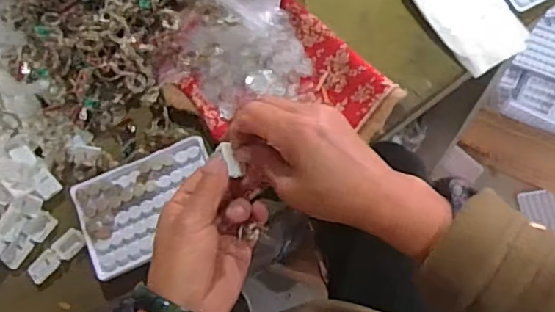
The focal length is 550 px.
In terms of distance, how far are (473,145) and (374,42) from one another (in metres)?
0.641

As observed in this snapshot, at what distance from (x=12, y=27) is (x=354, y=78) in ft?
1.111

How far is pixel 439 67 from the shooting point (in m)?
0.544

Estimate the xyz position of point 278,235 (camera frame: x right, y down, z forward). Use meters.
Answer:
(0.003, 0.108, 0.747)

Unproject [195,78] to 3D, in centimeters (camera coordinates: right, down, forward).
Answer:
(-7.8, -7.5, 53.7)

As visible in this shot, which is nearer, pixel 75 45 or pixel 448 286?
pixel 448 286

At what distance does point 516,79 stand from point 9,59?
799 millimetres

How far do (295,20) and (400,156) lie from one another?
0.181m

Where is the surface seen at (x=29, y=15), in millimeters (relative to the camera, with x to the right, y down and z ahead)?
(-239, -136, 549)

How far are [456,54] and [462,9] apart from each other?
0.170ft

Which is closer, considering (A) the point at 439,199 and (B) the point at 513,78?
(A) the point at 439,199

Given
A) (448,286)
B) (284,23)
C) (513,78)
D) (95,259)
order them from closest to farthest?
1. (448,286)
2. (95,259)
3. (284,23)
4. (513,78)

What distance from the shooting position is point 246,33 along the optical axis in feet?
1.761

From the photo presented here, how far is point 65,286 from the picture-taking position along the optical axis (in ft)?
1.634

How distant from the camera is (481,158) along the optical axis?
1131 mm

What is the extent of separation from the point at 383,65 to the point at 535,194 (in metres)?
0.788

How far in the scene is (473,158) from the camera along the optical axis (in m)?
1.118

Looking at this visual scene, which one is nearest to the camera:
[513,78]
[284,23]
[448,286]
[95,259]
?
[448,286]

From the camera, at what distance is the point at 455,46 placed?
54.4cm

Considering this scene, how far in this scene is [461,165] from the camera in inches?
42.84

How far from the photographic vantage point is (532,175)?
1.140 meters

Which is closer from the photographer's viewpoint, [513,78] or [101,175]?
[101,175]

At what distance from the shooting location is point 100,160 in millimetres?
518
